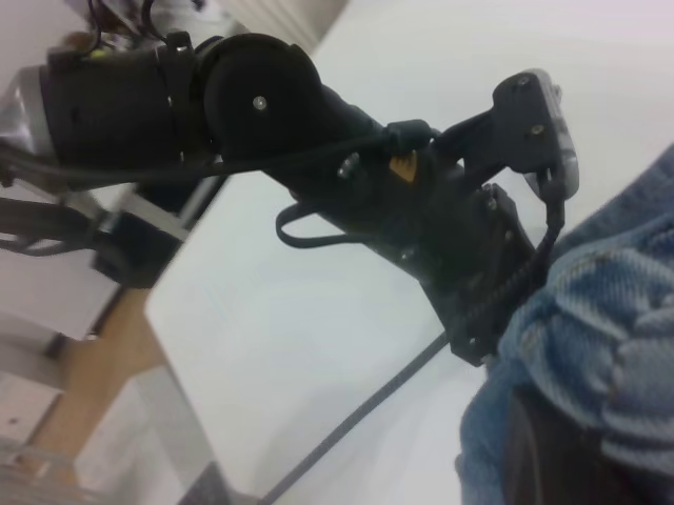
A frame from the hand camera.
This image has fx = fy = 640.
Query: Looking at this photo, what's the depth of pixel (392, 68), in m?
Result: around 0.712 m
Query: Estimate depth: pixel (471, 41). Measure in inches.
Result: around 24.9 in
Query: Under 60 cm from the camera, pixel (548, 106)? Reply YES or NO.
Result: YES
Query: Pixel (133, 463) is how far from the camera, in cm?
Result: around 138.0 cm
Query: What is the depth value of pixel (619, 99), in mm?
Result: around 467 mm
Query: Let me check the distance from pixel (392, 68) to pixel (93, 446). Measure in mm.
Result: around 1248 mm
